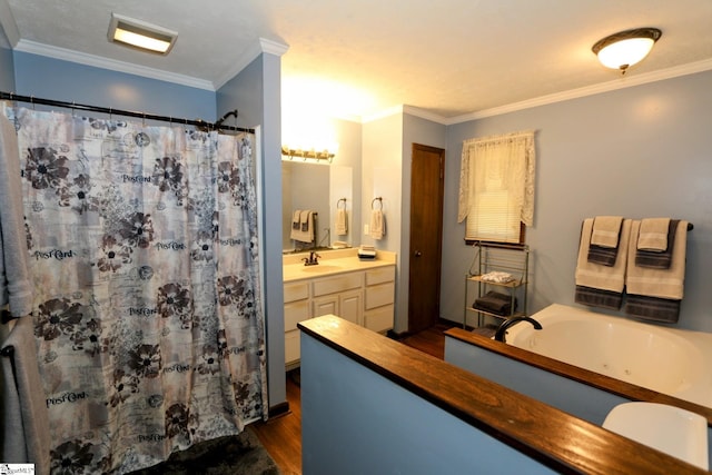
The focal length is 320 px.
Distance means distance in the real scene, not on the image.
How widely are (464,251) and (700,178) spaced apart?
1924 mm

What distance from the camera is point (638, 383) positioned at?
2.35 m

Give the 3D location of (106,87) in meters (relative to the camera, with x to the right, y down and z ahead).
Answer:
(-1.78, -1.07, 2.29)

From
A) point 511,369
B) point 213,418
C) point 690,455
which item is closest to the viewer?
point 690,455

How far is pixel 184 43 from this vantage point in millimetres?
2010

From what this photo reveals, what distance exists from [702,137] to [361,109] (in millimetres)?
2722

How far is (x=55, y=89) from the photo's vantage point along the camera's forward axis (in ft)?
7.02

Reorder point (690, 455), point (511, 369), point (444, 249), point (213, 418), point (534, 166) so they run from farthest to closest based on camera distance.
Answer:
point (444, 249) > point (534, 166) > point (213, 418) > point (511, 369) > point (690, 455)

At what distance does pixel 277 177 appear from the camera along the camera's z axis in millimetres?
2113

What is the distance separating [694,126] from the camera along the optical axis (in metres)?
2.32

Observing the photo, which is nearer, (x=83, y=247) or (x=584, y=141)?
(x=83, y=247)

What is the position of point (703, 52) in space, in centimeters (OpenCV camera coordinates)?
(230, -122, 213)

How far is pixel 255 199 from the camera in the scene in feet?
6.85

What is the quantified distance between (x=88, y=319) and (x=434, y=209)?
317 cm

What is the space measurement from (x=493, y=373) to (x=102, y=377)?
6.48 feet

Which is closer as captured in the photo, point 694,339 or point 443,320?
point 694,339

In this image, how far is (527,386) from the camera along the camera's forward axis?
1.43 m

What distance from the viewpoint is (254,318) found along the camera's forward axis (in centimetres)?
211

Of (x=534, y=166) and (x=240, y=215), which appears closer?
(x=240, y=215)

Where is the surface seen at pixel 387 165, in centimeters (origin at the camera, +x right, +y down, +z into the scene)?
(34, -77, 344)

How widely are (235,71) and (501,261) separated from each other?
9.86 feet

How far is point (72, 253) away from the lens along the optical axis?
5.27 ft

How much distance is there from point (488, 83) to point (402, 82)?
2.37 feet
